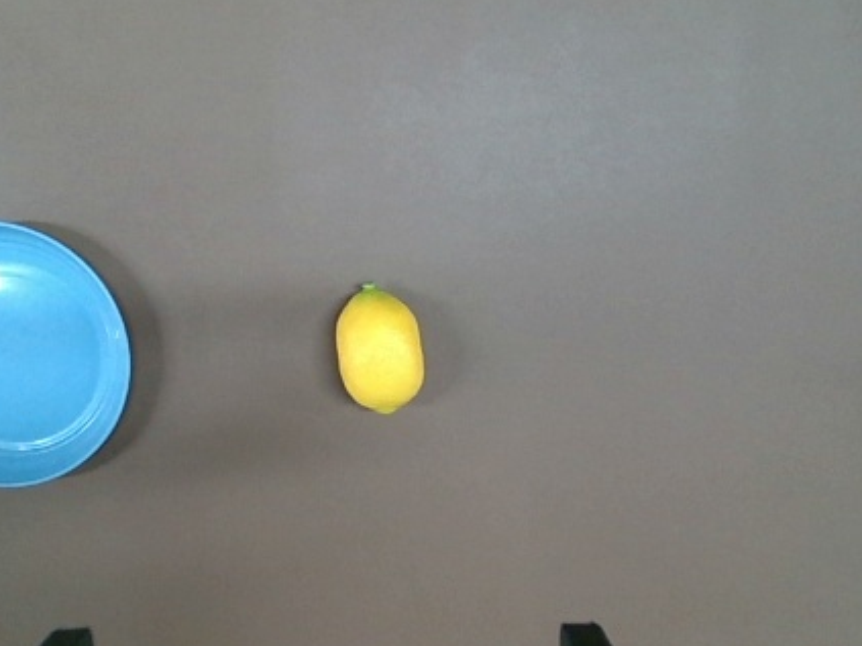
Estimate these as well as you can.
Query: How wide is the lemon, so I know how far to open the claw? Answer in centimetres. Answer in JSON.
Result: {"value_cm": 5.7}
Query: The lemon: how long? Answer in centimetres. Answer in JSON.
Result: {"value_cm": 8.6}
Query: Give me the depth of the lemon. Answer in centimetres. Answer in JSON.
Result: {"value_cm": 52.6}
